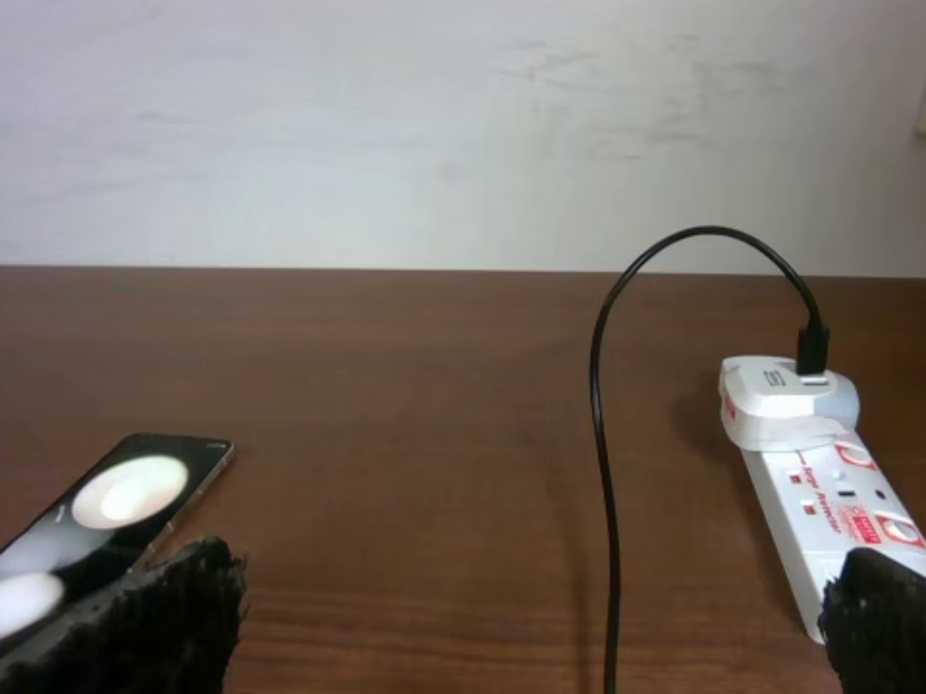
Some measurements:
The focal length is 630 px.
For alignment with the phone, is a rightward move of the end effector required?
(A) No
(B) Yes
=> A
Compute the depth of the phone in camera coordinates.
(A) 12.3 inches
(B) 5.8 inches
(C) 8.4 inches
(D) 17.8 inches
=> A
